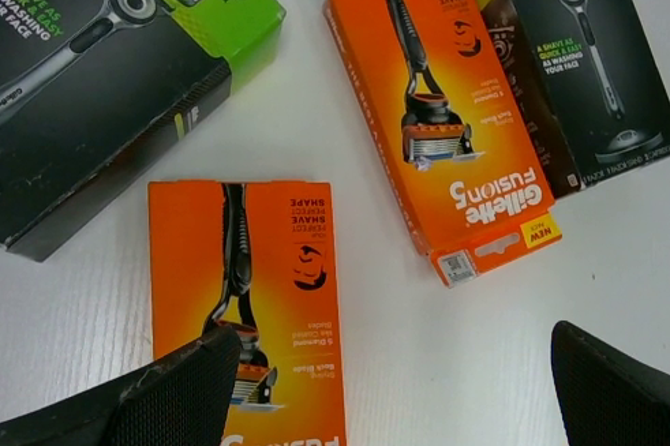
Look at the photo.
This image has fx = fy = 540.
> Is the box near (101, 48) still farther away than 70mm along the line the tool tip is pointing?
yes
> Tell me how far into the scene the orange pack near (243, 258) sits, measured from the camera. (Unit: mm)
It's 293mm away.
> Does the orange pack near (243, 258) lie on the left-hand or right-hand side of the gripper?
From what I can see, left.
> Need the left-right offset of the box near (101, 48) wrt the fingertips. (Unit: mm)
Approximately 138mm left.
